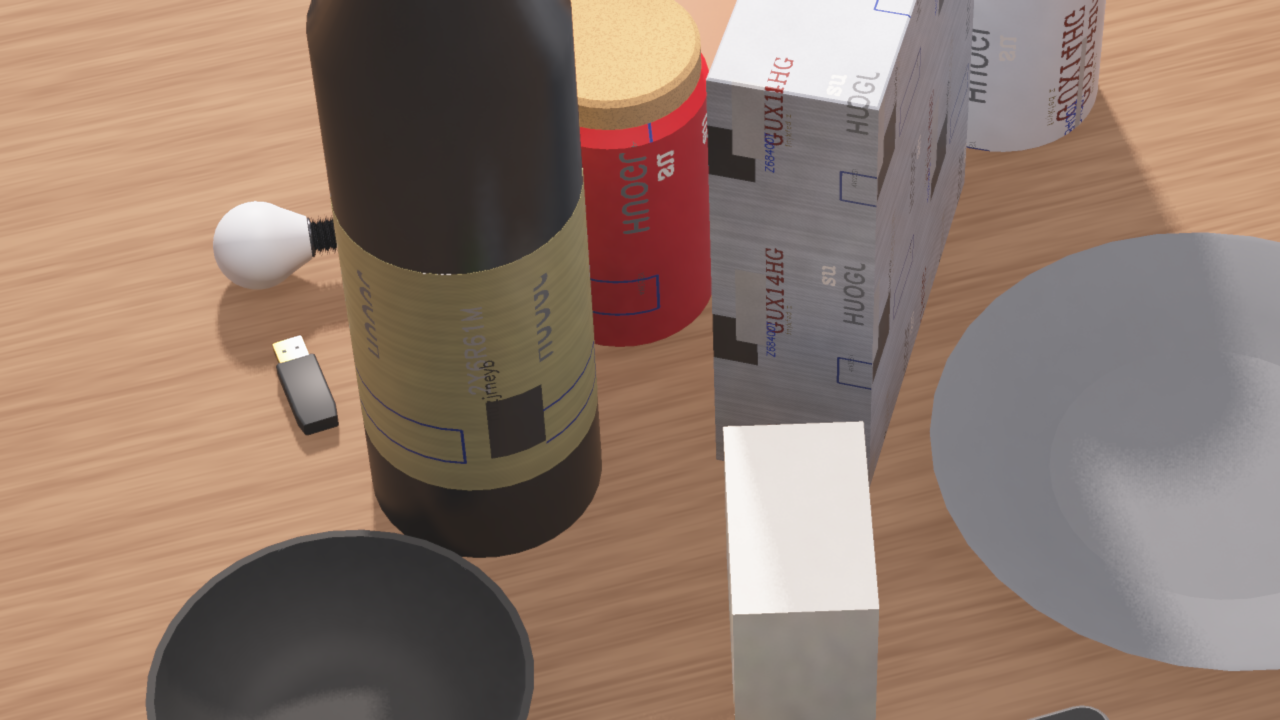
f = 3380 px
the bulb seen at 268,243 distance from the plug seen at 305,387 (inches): 2.5
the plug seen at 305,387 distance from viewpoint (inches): 51.5
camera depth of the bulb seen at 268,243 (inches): 52.3
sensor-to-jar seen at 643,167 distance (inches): 49.1
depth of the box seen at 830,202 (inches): 45.8
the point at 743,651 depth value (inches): 45.6
